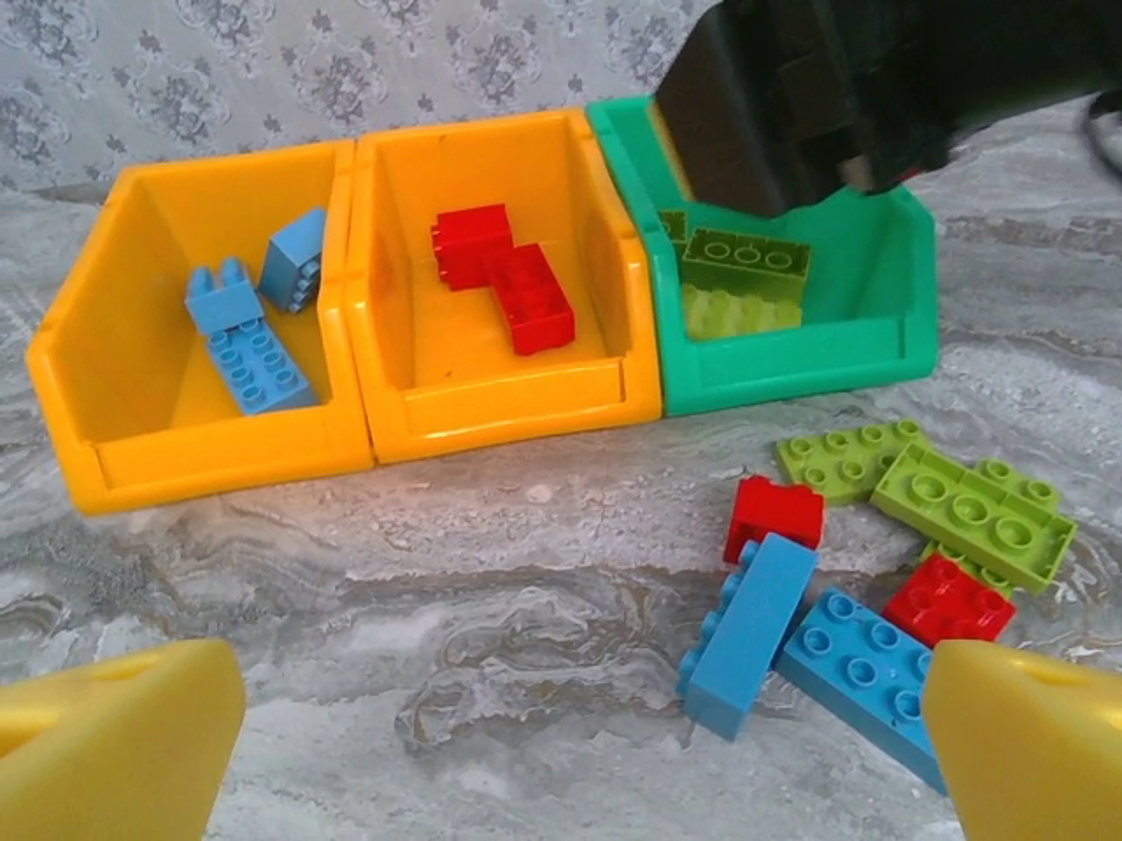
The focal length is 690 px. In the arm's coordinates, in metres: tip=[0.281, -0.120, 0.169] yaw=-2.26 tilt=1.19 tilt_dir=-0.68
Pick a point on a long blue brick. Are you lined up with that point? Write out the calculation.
Long blue brick: pixel (754, 631)
Where the gripper would land, going straight down: below the image
Error right in the image ≈ 0.052 m
Error up in the image ≈ 0.064 m
Image right, in the arm's axes = (cos(yaw), sin(yaw)) = (cos(-2.26), sin(-2.26)) = (-0.636, -0.772)
Image up, in the arm's axes = (-sin(yaw), cos(yaw)) = (0.772, -0.636)
Move = error right · image right + error up · image up = 0.052 · (-0.636, -0.772) + 0.064 · (0.772, -0.636) = (0.016, -0.081) m
Target = tip + move = (0.281, -0.120) + (0.016, -0.081) = (0.297, -0.201) m
Distance to move = √(0.016² + (-0.081)²) = 0.083 m
Lined up (within 0.02 m)? 0.083 ≥ 0.02, so no
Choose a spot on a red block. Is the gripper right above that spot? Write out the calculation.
Red block: pixel (775, 514)
Where the gripper would land, going straight down: below the image
Error right in the image ≈ 0.067 m
Error up in the image ≈ 0.109 m
Image right, in the arm's axes = (cos(yaw), sin(yaw)) = (cos(-2.26), sin(-2.26)) = (-0.636, -0.772)
Image up, in the arm's axes = (-sin(yaw), cos(yaw)) = (0.772, -0.636)
Move = error right · image right + error up · image up = 0.067 · (-0.636, -0.772) + 0.109 · (0.772, -0.636) = (0.042, -0.121) m
Target = tip + move = (0.281, -0.120) + (0.042, -0.121) = (0.323, -0.241) m
Distance to move = √(0.042² + (-0.121)²) = 0.128 m
Lined up (within 0.02 m)? 0.128 ≥ 0.02, so no
